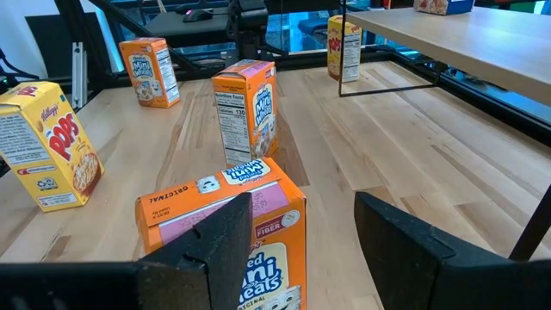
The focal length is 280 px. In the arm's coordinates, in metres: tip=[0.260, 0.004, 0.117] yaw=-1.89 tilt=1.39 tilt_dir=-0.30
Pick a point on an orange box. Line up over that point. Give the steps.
Orange box: pixel (281, 240)
Going straight down, the gripper lands: below the image
Gap right in the image ≈ -0.013 m
Gap up in the image ≈ 0.010 m
Image right, in the arm's axes = (cos(yaw), sin(yaw)) = (cos(-1.89), sin(-1.89)) = (-0.314, -0.949)
Image up, in the arm's axes = (-sin(yaw), cos(yaw)) = (0.949, -0.314)
Move = gap right × image right + gap up × image up = -0.013 × (-0.314, -0.949) + 0.010 × (0.949, -0.314) = (0.014, 0.009) m
Target = tip + move = (0.260, 0.004) + (0.014, 0.009) = (0.274, 0.013) m
Length of the move = √(0.014² + 0.009²) = 0.017 m
Lined up before the move (within 0.02 m)? 0.017 < 0.02, so yes
